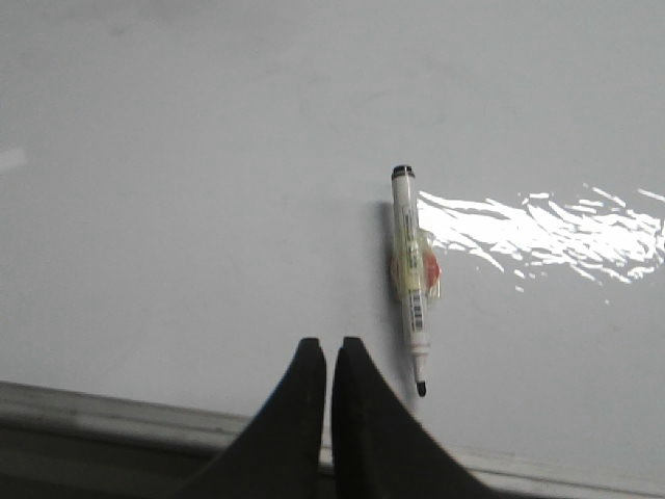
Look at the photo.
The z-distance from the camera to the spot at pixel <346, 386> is 92 millimetres.
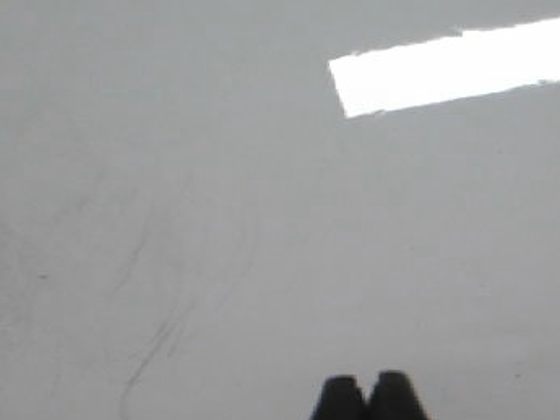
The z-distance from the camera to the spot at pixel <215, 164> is 303 millimetres.
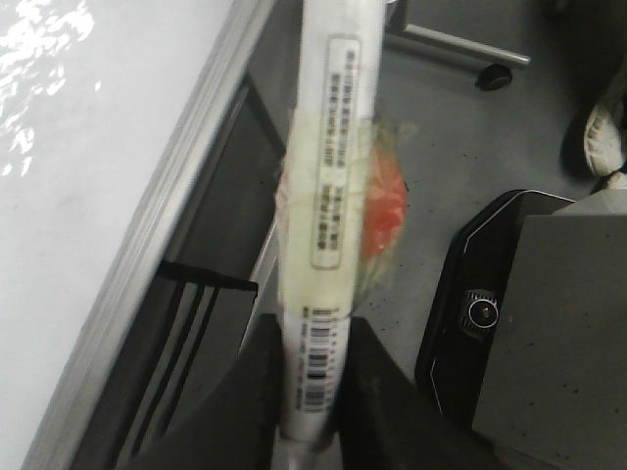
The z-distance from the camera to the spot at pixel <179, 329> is 393 millimetres.
